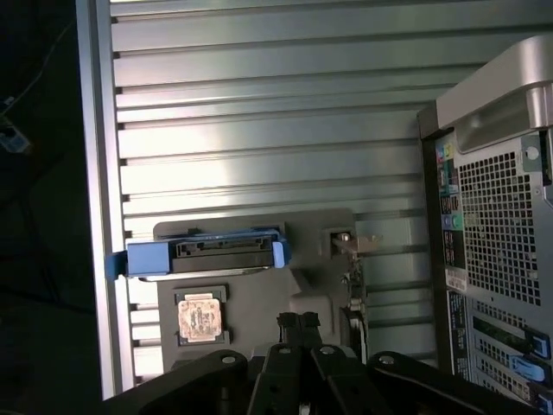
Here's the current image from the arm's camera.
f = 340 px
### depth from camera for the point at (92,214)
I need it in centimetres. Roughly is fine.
About 37 centimetres from the camera.

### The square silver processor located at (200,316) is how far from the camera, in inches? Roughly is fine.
The camera is 14 inches from the square silver processor located at (200,316).

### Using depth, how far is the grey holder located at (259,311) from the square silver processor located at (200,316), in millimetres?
The distance is about 62 millimetres.

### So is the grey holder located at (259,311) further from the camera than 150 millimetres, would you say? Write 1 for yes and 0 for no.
1

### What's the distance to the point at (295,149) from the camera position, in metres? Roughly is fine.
Roughly 0.38 metres from the viewpoint.

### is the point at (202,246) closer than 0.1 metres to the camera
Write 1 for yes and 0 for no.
0

